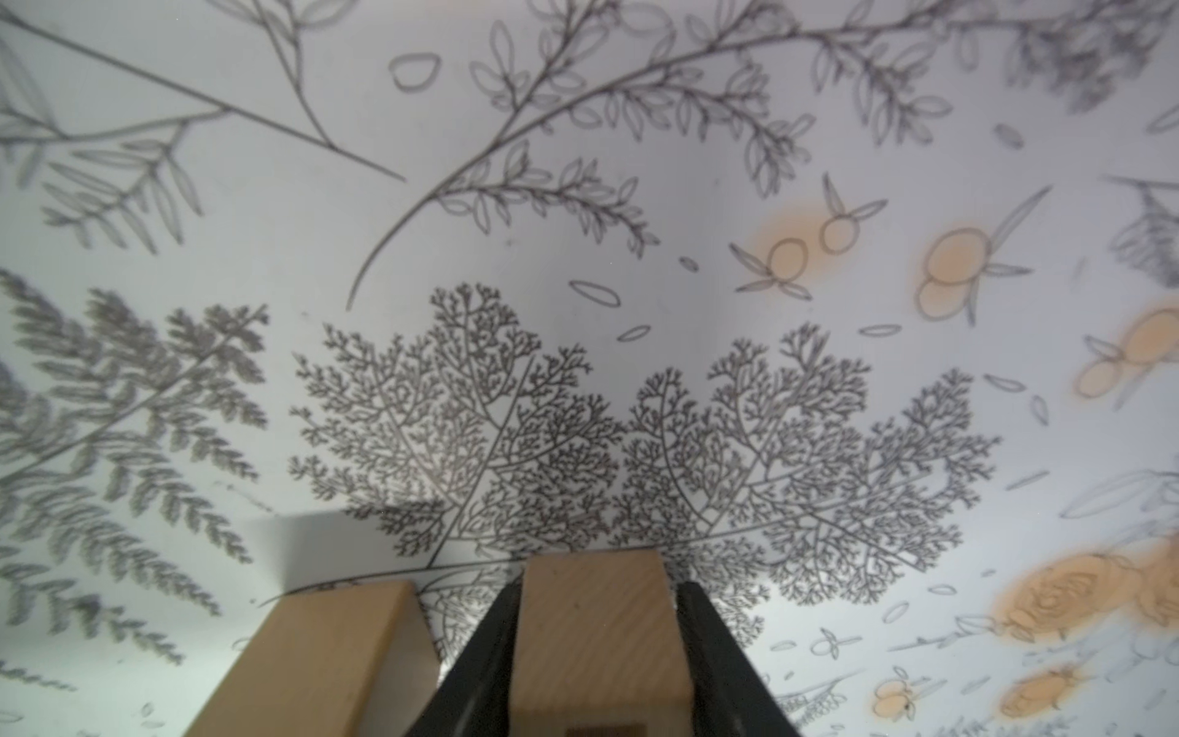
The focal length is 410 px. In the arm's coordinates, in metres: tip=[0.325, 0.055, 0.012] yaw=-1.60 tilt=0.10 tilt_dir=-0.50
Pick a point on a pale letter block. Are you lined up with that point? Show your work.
Pale letter block: at (594, 630)
Going straight down, the gripper lands at: (597, 602)
Error right in the picture ≈ -0.001 m
Error up in the picture ≈ 0.012 m, after correcting for the viewing angle (in raw pixels, the point is below the landing spot)
Picture right, in the arm's axes = (cos(yaw), sin(yaw)) = (cos(-1.60), sin(-1.60)) = (-0.029, -1.000)
Picture up, in the arm's axes = (-sin(yaw), cos(yaw)) = (1.000, -0.029)
Move = error right × picture right + error up × picture up = -0.001 × (-0.029, -1.000) + 0.012 × (1.000, -0.029) = (0.012, 0.001) m
Goal = tip + move = (0.325, 0.055) + (0.012, 0.001) = (0.337, 0.056) m
Distance to move = √(0.012² + 0.001²) = 0.012 m
Lined up (within 0.02 m)? 0.012 < 0.02, so yes
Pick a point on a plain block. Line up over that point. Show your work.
Plain block: at (330, 657)
Going straight down, the gripper lands at: (597, 602)
Error right in the picture ≈ -0.050 m
Error up in the picture ≈ 0.008 m, after correcting for the viewing angle (in raw pixels, the point is below the landing spot)
Picture right, in the arm's axes = (cos(yaw), sin(yaw)) = (cos(-1.60), sin(-1.60)) = (-0.029, -1.000)
Picture up, in the arm's axes = (-sin(yaw), cos(yaw)) = (1.000, -0.029)
Move = error right × picture right + error up × picture up = -0.050 × (-0.029, -1.000) + 0.008 × (1.000, -0.029) = (0.009, 0.050) m
Goal = tip + move = (0.325, 0.055) + (0.009, 0.050) = (0.334, 0.105) m
Distance to move = √(0.009² + 0.050²) = 0.051 m
Lined up before the move (within 0.02 m)? 0.051 ≥ 0.02, so no
